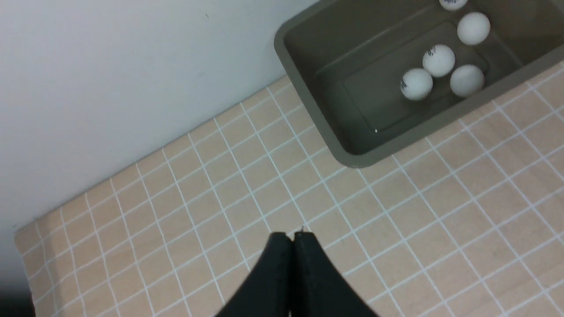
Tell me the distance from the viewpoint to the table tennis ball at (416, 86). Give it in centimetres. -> It's roughly 51.3 cm from the lens.
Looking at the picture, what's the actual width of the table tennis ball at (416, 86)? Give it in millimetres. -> That'd be about 40 mm.
